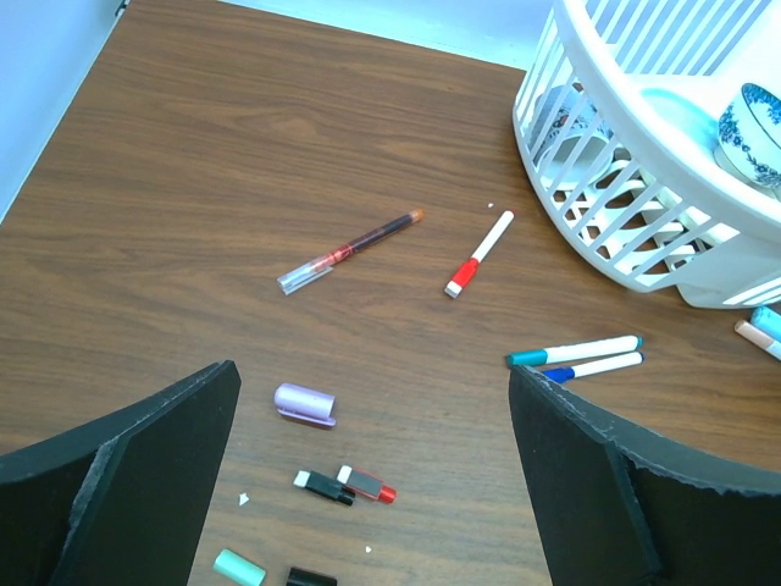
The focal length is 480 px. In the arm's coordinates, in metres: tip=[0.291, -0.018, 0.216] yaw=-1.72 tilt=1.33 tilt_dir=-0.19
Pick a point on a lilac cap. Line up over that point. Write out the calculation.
Lilac cap: at (305, 404)
Spot straight below the gripper: (336, 469)
Offset right in the image ≈ -0.025 m
Offset up in the image ≈ 0.039 m
Image right, in the arm's axes = (cos(yaw), sin(yaw)) = (cos(-1.72), sin(-1.72)) = (-0.149, -0.989)
Image up, in the arm's axes = (-sin(yaw), cos(yaw)) = (0.989, -0.149)
Move = offset right × image right + offset up × image up = -0.025 × (-0.149, -0.989) + 0.039 × (0.989, -0.149) = (0.042, 0.019) m
New position = tip + move = (0.291, -0.018) + (0.042, 0.019) = (0.333, 0.001) m
Distance to move = √(0.042² + 0.019²) = 0.046 m
Lined up before moving (within 0.02 m)? 0.046 ≥ 0.02, so no
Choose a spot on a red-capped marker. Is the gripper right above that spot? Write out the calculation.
Red-capped marker: at (478, 254)
Spot straight below the gripper: (336, 469)
Offset right in the image ≈ 0.111 m
Offset up in the image ≈ 0.177 m
Image right, in the arm's axes = (cos(yaw), sin(yaw)) = (cos(-1.72), sin(-1.72)) = (-0.149, -0.989)
Image up, in the arm's axes = (-sin(yaw), cos(yaw)) = (0.989, -0.149)
Move = offset right × image right + offset up × image up = 0.111 × (-0.149, -0.989) + 0.177 × (0.989, -0.149) = (0.159, -0.136) m
New position = tip + move = (0.291, -0.018) + (0.159, -0.136) = (0.450, -0.154) m
Distance to move = √(0.159² + (-0.136)²) = 0.209 m
Lined up (within 0.02 m)? 0.209 ≥ 0.02, so no
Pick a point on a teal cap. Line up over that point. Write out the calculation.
Teal cap: at (239, 567)
Spot straight below the gripper: (336, 469)
Offset right in the image ≈ -0.056 m
Offset up in the image ≈ -0.059 m
Image right, in the arm's axes = (cos(yaw), sin(yaw)) = (cos(-1.72), sin(-1.72)) = (-0.149, -0.989)
Image up, in the arm's axes = (-sin(yaw), cos(yaw)) = (0.989, -0.149)
Move = offset right × image right + offset up × image up = -0.056 × (-0.149, -0.989) + (-0.059) × (0.989, -0.149) = (-0.050, 0.064) m
New position = tip + move = (0.291, -0.018) + (-0.050, 0.064) = (0.241, 0.046) m
Distance to move = √((-0.050)² + 0.064²) = 0.081 m
Lined up before moving (within 0.02 m)? 0.081 ≥ 0.02, so no
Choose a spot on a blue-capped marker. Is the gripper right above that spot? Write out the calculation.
Blue-capped marker: at (592, 366)
Spot straight below the gripper: (336, 469)
Offset right in the image ≈ 0.202 m
Offset up in the image ≈ 0.083 m
Image right, in the arm's axes = (cos(yaw), sin(yaw)) = (cos(-1.72), sin(-1.72)) = (-0.149, -0.989)
Image up, in the arm's axes = (-sin(yaw), cos(yaw)) = (0.989, -0.149)
Move = offset right × image right + offset up × image up = 0.202 × (-0.149, -0.989) + 0.083 × (0.989, -0.149) = (0.052, -0.212) m
New position = tip + move = (0.291, -0.018) + (0.052, -0.212) = (0.343, -0.230) m
Distance to move = √(0.052² + (-0.212)²) = 0.218 m
Lined up (within 0.02 m)? 0.218 ≥ 0.02, so no
